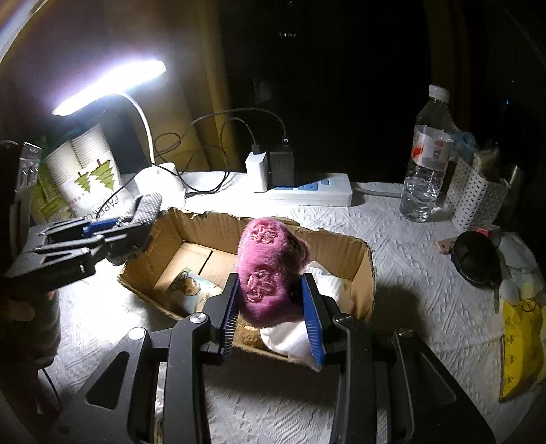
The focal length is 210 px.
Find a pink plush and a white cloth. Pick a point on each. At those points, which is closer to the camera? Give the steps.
Pink plush: at (272, 258), depth ≈ 11.6 cm
White cloth: at (289, 340), depth ≈ 14.1 cm
Compare the depths: 11.6 < 14.1
Answer: pink plush
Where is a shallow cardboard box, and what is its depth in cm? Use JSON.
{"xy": [201, 242], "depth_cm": 29.4}
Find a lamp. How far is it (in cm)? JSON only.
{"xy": [120, 79], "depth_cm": 15.0}
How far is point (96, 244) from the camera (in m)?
0.120
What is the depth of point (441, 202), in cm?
32.5
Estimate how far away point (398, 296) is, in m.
0.213
